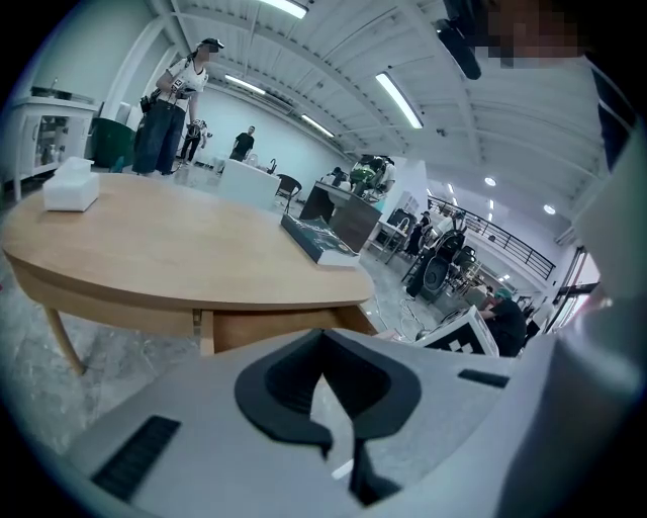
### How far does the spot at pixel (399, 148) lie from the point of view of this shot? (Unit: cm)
The camera is 315 cm from the spot at pixel (399, 148).

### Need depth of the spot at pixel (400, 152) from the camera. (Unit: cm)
I'd estimate 327 cm.

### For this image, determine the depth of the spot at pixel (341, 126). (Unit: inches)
It's about 149 in away.

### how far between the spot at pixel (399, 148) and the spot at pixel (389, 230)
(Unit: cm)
Roughly 223 cm in a straight line.

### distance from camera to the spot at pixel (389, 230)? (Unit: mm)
It's 3137 mm away.

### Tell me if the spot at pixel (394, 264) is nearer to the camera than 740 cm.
Yes

